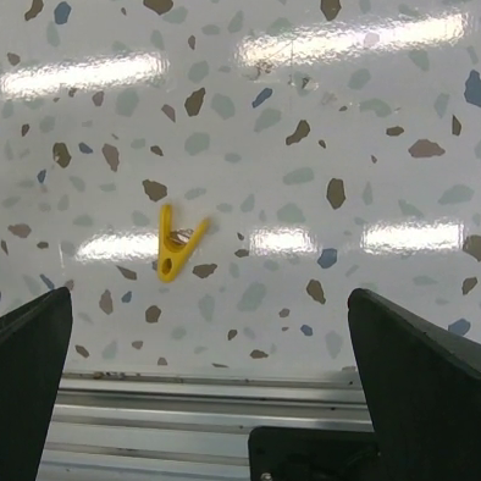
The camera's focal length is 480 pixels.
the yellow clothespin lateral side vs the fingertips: Left
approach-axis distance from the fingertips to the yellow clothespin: 0.134 m
